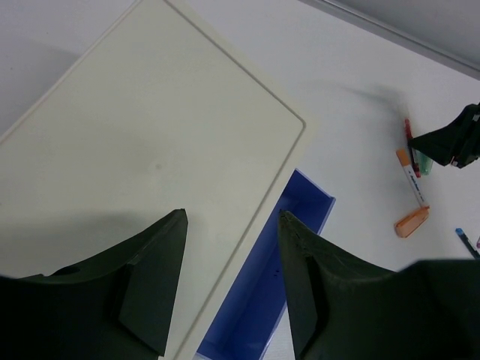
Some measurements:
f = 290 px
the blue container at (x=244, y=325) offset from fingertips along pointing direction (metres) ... 0.011
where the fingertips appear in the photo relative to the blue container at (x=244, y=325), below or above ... above
